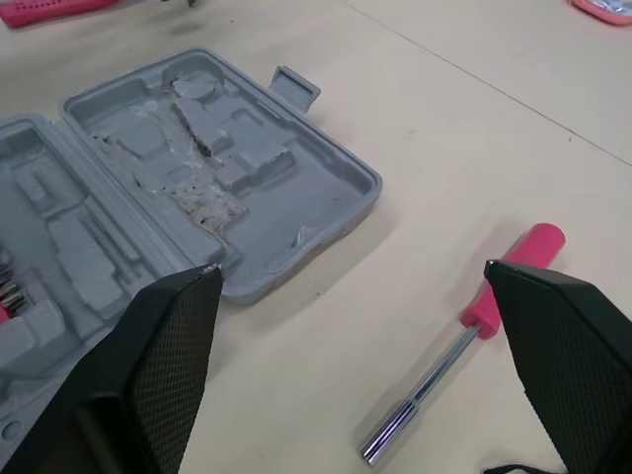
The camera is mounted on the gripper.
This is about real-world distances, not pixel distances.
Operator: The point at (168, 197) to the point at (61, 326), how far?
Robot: 8.6 centimetres or so.
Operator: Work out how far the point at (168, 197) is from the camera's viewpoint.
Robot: About 22.6 centimetres.
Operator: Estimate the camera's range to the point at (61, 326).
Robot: The point at (61, 326) sits about 17.8 centimetres away.
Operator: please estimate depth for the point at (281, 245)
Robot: About 22.3 centimetres from the camera.
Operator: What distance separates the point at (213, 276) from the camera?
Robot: It's about 9.5 centimetres away.
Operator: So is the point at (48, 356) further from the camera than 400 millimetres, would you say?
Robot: no
